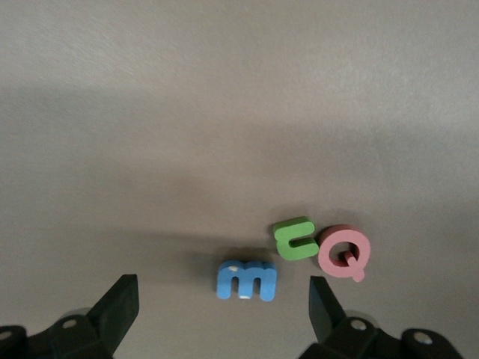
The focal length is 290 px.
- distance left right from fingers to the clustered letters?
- right: 4.5cm
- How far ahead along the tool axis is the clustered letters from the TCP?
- about 1.2cm
